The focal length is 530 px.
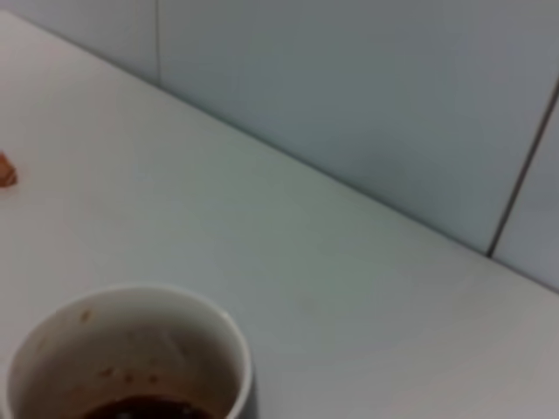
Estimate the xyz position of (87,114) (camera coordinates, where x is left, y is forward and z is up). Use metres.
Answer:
(0.193, 0.522, 0.094)

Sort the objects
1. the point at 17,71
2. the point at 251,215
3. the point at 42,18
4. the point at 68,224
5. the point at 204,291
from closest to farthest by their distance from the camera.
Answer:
the point at 204,291, the point at 68,224, the point at 251,215, the point at 17,71, the point at 42,18

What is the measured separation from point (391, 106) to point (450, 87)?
5.0cm

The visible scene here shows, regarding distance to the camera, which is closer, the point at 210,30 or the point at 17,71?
the point at 210,30

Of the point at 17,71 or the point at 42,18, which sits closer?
the point at 17,71

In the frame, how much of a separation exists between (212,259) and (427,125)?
19.2cm

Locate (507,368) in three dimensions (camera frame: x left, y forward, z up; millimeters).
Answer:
(-132, 317, -94)

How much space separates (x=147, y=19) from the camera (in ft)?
1.882

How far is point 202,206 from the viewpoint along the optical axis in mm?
415

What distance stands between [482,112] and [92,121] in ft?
1.151

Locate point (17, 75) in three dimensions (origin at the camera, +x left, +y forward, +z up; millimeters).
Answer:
(290, 579, 147)

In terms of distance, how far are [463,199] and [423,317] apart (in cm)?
11.2

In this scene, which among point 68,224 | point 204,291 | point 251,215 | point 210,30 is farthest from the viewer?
point 210,30

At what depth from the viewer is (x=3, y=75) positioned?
57.4 cm

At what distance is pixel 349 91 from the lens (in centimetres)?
44.0

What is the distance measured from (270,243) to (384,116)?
142 mm

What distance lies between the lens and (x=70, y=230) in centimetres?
36.9

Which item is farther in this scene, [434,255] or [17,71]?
[17,71]

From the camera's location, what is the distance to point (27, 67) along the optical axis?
23.59 inches

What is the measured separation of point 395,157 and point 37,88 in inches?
14.90

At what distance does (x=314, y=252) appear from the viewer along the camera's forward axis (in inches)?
15.15

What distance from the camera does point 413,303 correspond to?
1.160 feet

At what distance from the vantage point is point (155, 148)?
0.483m
